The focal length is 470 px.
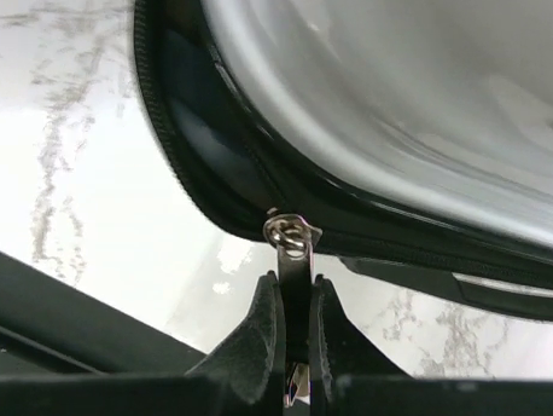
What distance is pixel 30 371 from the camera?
0.236 meters

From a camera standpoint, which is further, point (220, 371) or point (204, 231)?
point (204, 231)

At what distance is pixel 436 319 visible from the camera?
0.957ft

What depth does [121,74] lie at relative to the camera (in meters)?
0.240

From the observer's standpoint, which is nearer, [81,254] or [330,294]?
[330,294]

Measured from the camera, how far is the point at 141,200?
24.6 cm

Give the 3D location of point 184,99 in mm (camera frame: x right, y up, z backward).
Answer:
(-21, 24, -109)

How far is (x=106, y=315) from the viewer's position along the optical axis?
9.61 inches

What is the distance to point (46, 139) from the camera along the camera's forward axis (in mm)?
234

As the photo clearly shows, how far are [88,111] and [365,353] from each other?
20.0 centimetres

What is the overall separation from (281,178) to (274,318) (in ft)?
0.104

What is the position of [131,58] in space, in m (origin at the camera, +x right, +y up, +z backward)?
(-0.072, 0.074, -0.240)

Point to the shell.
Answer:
(429, 90)

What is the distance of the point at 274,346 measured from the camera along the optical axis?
9.1cm

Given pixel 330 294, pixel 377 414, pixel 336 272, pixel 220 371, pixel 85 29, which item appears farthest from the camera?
pixel 336 272

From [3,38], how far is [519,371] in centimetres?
36.0

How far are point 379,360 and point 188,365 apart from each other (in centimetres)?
19.3

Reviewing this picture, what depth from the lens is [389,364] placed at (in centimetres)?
7.9
